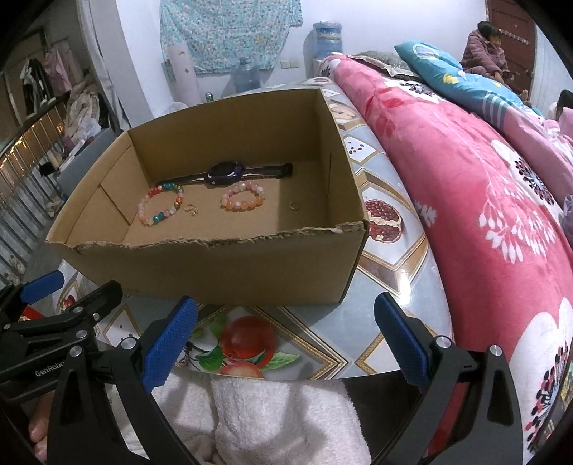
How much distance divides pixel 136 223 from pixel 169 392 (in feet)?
0.803

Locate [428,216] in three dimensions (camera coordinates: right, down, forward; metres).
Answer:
(0.209, -0.029, 0.270)

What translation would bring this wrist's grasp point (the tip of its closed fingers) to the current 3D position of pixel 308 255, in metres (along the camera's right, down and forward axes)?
(0.012, -0.027, -0.014)

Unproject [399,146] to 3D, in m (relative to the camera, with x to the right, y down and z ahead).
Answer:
(0.208, -0.163, 0.333)

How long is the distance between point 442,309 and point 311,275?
0.160 m

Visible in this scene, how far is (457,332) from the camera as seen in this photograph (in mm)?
183

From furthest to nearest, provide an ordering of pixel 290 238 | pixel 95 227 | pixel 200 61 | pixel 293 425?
1. pixel 200 61
2. pixel 95 227
3. pixel 293 425
4. pixel 290 238

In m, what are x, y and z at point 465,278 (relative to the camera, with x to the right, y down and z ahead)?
(0.214, 0.050, 0.190)

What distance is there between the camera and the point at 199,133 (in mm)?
276

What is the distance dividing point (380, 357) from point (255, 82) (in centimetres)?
226.6

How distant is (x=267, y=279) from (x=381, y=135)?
0.403 m

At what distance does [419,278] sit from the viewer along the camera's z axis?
0.191 meters

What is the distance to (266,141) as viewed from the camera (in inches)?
11.35

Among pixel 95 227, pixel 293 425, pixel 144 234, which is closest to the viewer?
pixel 293 425

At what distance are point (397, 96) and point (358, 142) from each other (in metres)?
0.227

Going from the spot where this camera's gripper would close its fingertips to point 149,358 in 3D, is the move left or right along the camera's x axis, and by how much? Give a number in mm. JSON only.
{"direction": "left", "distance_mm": 48}

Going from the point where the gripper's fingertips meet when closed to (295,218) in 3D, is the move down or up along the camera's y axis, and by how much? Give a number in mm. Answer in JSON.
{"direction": "up", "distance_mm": 58}

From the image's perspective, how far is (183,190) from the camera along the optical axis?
11.95 inches

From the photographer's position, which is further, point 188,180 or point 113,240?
point 188,180

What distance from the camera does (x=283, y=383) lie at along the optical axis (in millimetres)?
164

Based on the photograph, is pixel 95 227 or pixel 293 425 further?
pixel 95 227

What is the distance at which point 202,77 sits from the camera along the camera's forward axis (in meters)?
1.658

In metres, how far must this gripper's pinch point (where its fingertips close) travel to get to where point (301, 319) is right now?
0.069

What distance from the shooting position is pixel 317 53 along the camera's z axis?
1.488 m

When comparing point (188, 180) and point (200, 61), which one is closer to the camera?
point (188, 180)

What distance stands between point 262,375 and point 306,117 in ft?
0.972

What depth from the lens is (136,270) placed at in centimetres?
14.1
